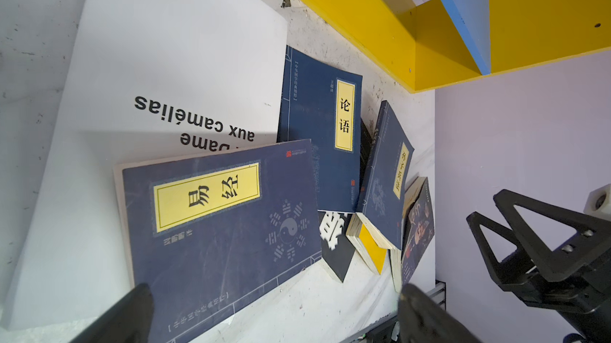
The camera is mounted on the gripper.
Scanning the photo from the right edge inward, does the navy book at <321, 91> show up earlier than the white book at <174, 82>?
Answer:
Yes.
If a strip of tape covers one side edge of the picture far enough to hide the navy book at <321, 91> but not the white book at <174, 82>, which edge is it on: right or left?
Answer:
Right.
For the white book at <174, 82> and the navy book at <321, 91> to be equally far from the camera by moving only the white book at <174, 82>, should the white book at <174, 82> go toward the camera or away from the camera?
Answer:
Away from the camera.
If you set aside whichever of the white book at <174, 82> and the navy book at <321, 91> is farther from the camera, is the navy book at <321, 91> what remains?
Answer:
No.
